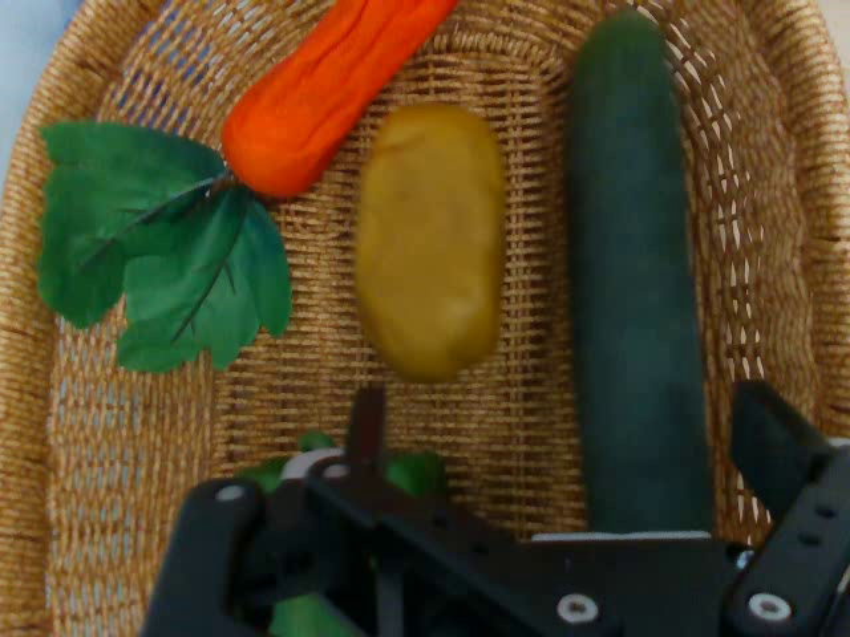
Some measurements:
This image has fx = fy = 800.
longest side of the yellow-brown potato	0.093 meters.
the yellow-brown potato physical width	0.049 meters.
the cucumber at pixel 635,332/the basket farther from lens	The basket.
